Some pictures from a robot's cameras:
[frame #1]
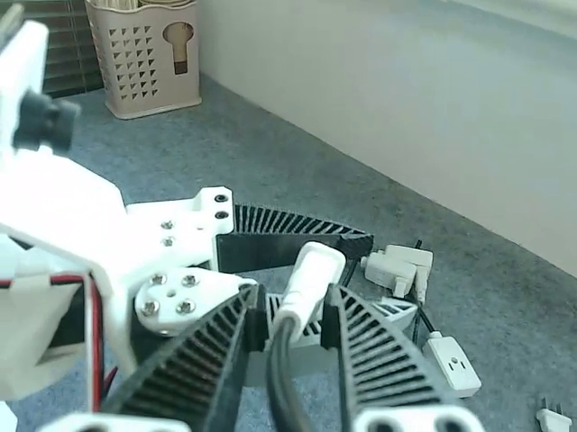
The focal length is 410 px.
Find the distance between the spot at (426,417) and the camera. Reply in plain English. Roughly 0.073 m from the viewpoint.
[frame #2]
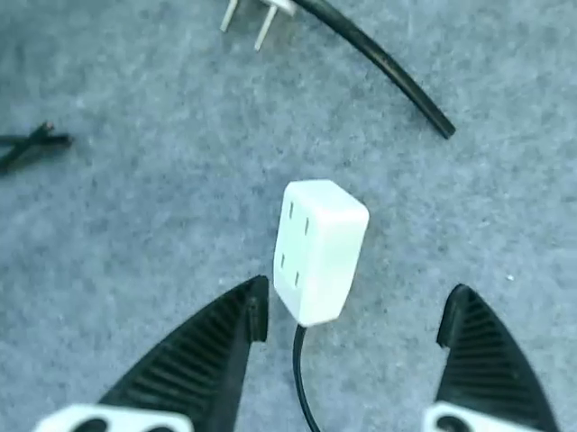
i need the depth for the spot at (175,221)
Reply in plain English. Around 0.165 m.
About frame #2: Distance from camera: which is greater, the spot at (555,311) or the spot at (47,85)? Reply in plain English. The spot at (555,311) is more distant.
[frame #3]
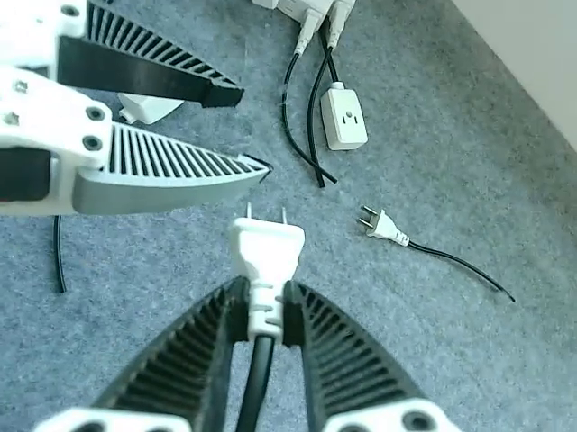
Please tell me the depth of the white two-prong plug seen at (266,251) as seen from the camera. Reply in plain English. Approximately 0.133 m.
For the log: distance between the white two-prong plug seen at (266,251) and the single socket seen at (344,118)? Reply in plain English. Roughly 0.217 m.
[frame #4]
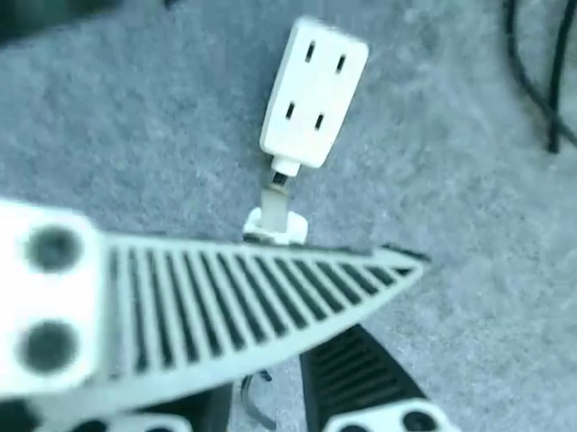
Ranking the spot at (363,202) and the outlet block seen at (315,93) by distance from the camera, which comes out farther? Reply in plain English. Looks like the spot at (363,202).
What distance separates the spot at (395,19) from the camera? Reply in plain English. Around 0.159 m.
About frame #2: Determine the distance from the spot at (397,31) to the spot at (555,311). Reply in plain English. They're about 0.135 m apart.
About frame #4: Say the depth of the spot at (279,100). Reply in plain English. 0.150 m.
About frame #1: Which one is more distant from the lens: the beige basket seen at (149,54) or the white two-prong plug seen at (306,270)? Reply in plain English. The beige basket is the more distant one.
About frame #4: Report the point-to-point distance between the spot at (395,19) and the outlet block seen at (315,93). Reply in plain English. Looks like 0.046 m.
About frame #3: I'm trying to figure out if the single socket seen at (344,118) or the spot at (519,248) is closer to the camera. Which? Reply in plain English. It looks like the single socket seen at (344,118) is nearer.
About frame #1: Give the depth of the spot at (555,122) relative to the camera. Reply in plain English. Somewhere near 0.448 m.
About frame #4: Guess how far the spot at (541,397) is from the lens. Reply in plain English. The camera is 0.235 m from the spot at (541,397).
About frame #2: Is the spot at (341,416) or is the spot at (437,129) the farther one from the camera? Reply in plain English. Looks like the spot at (341,416).
